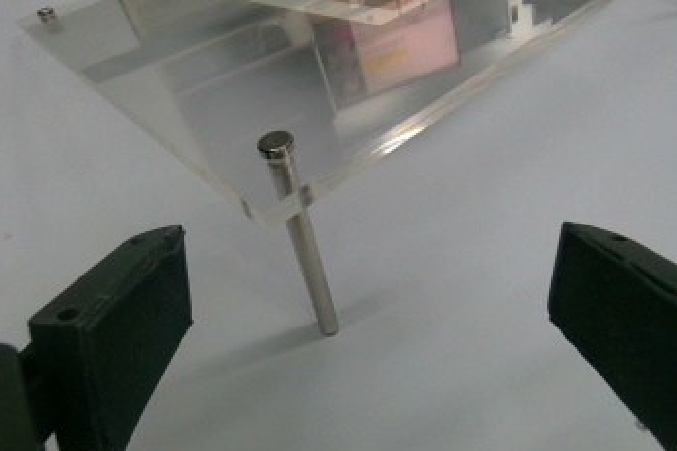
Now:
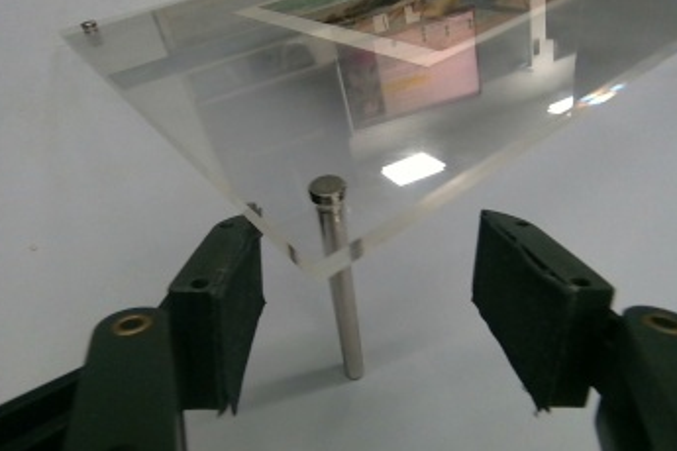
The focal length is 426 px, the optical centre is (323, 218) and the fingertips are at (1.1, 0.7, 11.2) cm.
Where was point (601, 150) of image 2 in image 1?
[566, 98]
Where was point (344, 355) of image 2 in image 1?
[316, 312]
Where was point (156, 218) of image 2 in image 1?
[130, 200]
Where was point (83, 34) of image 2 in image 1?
[41, 22]
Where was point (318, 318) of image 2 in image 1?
[289, 280]
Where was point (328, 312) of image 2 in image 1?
[296, 269]
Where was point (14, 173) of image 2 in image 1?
out of view
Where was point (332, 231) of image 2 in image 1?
[285, 183]
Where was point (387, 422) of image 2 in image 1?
[363, 373]
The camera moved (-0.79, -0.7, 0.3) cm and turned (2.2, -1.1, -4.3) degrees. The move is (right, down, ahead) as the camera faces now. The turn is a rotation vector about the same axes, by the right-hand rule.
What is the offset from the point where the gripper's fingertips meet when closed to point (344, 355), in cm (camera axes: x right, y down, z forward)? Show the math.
Same point in image 1: (316, 312)
Lens distortion: small
Corrected for the turn = (316, 312) rotated by (-2.2, 1.1, 4.3) degrees = (316, 329)
Disparity in x = 316 − 344 = -28 px
Pixels from centre = 316 − 323 = -7 px
Depth = (focal length × move right − pixels from centre × move ahead) ÷ disparity = (426 × (-0.79) − (-7) × 0.3) ÷ (-28) = (-336.54 − (-2.1)) ÷ (-28) = -334.44 ÷ (-28) = 11.9 cm
Right of the camera = (x − centre x) × depth ÷ focal length = (344 − 323) × 11.9 ÷ 426 = 0.6 cm
Down from the camera = (y − centre y) × depth ÷ focal length = (355 − 218) × 11.9 ÷ 426 = 3.8 cm
From the fingertips = (right, down, depth) − fingertips = (0.6, 3.8, 11.9) − (1.1, 0.7, 11.2) = (-0.5, 3.1, 0.7) cm
Between the fingers? no
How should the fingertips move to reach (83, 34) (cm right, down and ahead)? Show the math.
Same point in image 1: (41, 22)
Lens distortion: small, but the point shifts too little to triangulate reliably
Depth by eye ≈ 23.6 cm
Right of the camera ≈ -13.5 cm
Down from the camera ≈ -10.3 cm
From the fingertips = (right, down, depth) − fingertips = (-13.5, -10.3, 23.6) − (1.1, 0.7, 11.2) = (-14.6, -11.0, 12.4) cm
Between the fingers? no
